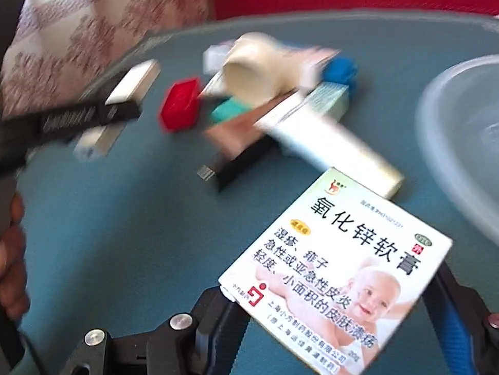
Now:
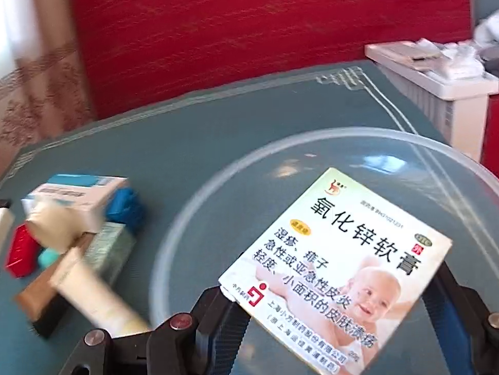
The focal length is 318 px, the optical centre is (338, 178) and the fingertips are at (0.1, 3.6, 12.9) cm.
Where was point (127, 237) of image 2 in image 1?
[345, 101]
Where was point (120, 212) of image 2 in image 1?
[344, 75]
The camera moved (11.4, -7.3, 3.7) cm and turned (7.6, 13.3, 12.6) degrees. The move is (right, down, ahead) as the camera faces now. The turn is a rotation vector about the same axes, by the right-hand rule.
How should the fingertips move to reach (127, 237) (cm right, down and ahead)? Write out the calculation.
Match in image 1: (345, 101)
Lens distortion: too large to triangulate
Depth by eye ~ 22.1 cm
Right of the camera ~ -17.7 cm
Down from the camera ~ 4.9 cm
From the fingertips = (right, down, depth) - fingertips = (-17.7, 4.9, 22.1) - (0.1, 3.6, 12.9) = (-17.8, 1.3, 9.2) cm
Would the fingertips close on that exact spot? no
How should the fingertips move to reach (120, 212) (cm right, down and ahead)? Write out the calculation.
Match in image 1: (344, 75)
Lens distortion: too large to triangulate
Depth by eye ~ 22.0 cm
Right of the camera ~ -18.3 cm
Down from the camera ~ 2.9 cm
From the fingertips = (right, down, depth) - fingertips = (-18.3, 2.9, 22.0) - (0.1, 3.6, 12.9) = (-18.4, -0.7, 9.1) cm
Would the fingertips close on that exact spot? no
